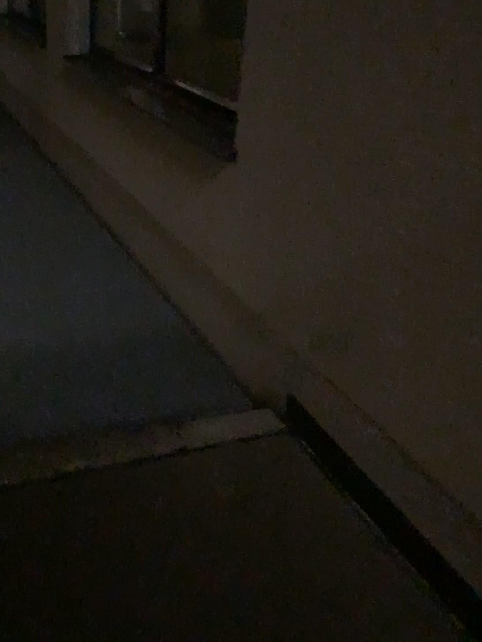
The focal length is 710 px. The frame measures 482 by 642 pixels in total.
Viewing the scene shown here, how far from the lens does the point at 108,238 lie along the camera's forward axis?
3.97m

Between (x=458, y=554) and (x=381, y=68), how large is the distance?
3.98 feet

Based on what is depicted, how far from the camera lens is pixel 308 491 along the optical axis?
214cm

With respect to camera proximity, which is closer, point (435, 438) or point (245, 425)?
point (435, 438)

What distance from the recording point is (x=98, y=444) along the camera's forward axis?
224cm

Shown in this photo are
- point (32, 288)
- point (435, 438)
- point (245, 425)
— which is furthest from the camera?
point (32, 288)

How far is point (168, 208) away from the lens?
325 cm

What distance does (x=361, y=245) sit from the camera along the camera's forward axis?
1.94m

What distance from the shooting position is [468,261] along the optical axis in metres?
1.58

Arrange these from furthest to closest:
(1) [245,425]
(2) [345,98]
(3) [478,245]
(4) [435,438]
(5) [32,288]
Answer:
(5) [32,288] > (1) [245,425] > (2) [345,98] > (4) [435,438] > (3) [478,245]

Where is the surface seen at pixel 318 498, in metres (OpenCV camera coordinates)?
(0.23, 0.52, 2.12)

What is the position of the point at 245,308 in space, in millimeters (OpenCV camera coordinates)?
(15, -47, 2656)

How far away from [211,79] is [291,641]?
3.01 metres

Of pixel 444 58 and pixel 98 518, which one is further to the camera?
pixel 98 518

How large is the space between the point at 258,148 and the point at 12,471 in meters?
1.32

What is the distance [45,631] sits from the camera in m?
1.64

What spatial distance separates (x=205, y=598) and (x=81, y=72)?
3.53 meters

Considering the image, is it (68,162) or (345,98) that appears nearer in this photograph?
(345,98)

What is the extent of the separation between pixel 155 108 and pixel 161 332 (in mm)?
1090

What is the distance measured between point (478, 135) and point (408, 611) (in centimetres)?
115

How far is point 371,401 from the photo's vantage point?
6.56 feet

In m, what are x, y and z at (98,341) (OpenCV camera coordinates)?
(-0.58, 0.08, 2.84)

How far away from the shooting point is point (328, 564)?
1890 millimetres
